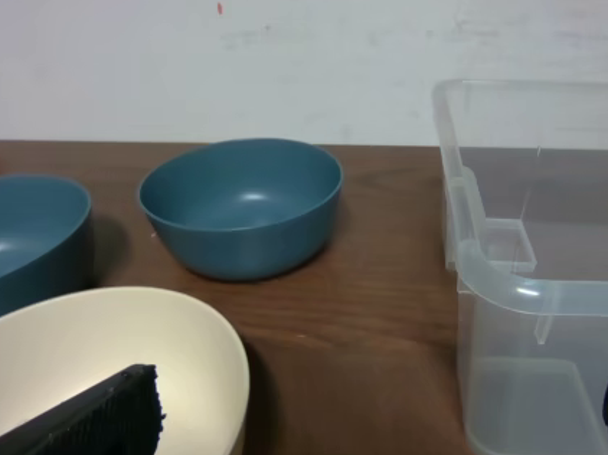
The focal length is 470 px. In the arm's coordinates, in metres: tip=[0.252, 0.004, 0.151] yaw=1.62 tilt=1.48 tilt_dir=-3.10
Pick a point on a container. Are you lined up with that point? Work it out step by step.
Container: at (587, 164)
Spot straight below the gripper: below the image
Gap right in the image ≈ 0.189 m
Gap up in the image ≈ 0.310 m
Image right, in the arm's axes = (cos(yaw), sin(yaw)) = (cos(1.62), sin(1.62)) = (-0.049, 0.999)
Image up, in the arm's axes = (-sin(yaw), cos(yaw)) = (-0.999, -0.049)
Move = gap right × image right + gap up × image up = 0.189 × (-0.049, 0.999) + 0.310 × (-0.999, -0.049) = (-0.319, 0.174) m
Goal = tip + move = (0.252, 0.004) + (-0.319, 0.174) = (-0.067, 0.178) m
Length of the move = √((-0.319)² + 0.174²) = 0.363 m
Lined up (within 0.02 m)? 0.363 ≥ 0.02, so no
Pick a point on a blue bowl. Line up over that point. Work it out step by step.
Blue bowl: at (241, 197)
Spot straight below the gripper: below the image
Gap right in the image ≈ -0.128 m
Gap up in the image ≈ 0.348 m
Image right, in the arm's axes = (cos(yaw), sin(yaw)) = (cos(1.62), sin(1.62)) = (-0.049, 0.999)
Image up, in the arm's axes = (-sin(yaw), cos(yaw)) = (-0.999, -0.049)
Move = gap right × image right + gap up × image up = -0.128 × (-0.049, 0.999) + 0.348 × (-0.999, -0.049) = (-0.341, -0.145) m
Goal = tip + move = (0.252, 0.004) + (-0.341, -0.145) = (-0.089, -0.141) m
Length of the move = √((-0.341)² + (-0.145)²) = 0.371 m
Lined up already (within 0.02 m)? 0.371 ≥ 0.02, so no
